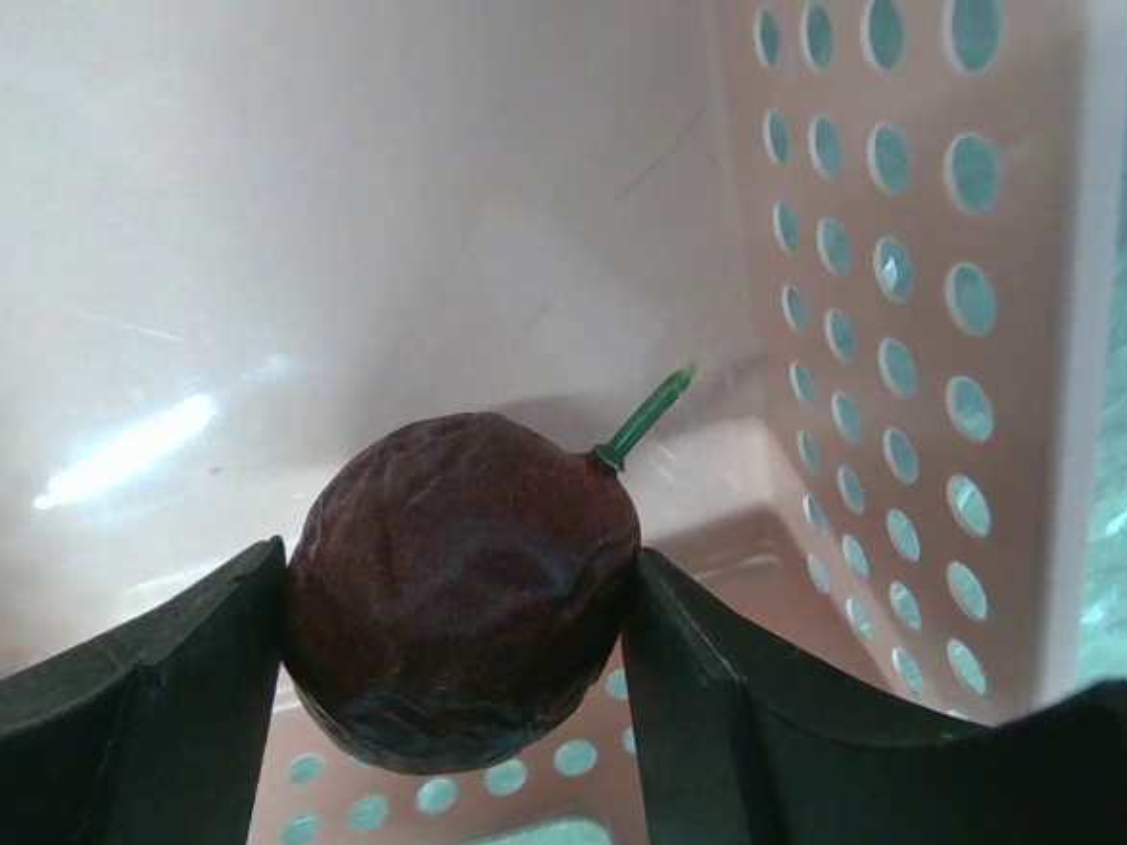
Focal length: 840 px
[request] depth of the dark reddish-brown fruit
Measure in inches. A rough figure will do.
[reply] 5 in
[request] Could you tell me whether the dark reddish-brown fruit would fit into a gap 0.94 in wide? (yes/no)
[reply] no
